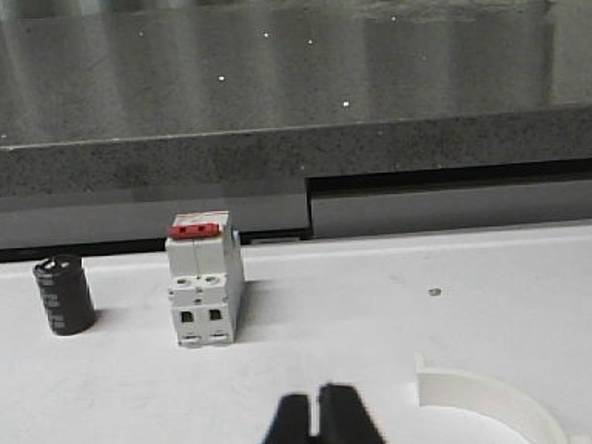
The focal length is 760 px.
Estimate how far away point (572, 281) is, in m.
0.51
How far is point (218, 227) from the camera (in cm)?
46.5
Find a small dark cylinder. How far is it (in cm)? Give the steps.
Location: (60, 278)
Edge pixels: (54, 256), (77, 332)
Size in pixels = sqrt((77 - 54)^2 + (332 - 256)^2) = 79 px
Real size ≈ 5.2 cm
Distance from the camera = focal length * real size / size in pixels = 760 * 5.2 / 79 = 50.0 cm
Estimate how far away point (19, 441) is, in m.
0.41
